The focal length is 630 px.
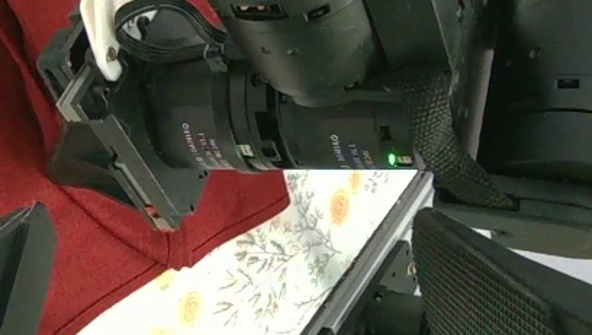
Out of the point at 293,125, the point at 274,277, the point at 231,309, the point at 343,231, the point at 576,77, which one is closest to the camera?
the point at 576,77

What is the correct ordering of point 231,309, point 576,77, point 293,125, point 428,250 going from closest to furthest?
point 428,250, point 576,77, point 293,125, point 231,309

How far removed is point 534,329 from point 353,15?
0.10 m

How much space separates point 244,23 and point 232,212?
0.34 metres

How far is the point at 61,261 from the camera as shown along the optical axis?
1.193ft

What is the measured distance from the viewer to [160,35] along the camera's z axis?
253mm

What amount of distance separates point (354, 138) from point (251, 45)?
0.205 feet

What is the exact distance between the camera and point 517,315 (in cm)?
9.7

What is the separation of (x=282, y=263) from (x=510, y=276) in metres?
0.46

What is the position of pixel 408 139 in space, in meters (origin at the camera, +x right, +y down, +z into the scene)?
(0.037, -0.010, 0.215)

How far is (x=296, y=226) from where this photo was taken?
0.57 m

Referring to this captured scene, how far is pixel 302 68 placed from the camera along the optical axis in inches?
7.04

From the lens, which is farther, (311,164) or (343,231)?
(343,231)

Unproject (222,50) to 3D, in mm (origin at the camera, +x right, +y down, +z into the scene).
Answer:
(-28, -45, 233)

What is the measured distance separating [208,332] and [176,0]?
1.040 ft

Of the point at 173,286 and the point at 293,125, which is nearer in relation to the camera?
the point at 293,125

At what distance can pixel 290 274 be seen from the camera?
0.57m

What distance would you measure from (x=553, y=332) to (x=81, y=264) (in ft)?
1.10

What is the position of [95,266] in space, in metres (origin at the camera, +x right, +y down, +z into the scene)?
(-0.126, 0.062, 0.383)

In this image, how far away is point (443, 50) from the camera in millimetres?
173

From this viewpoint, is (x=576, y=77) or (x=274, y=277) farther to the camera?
(x=274, y=277)

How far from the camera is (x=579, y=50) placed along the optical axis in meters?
0.19

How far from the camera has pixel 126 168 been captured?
0.849ft
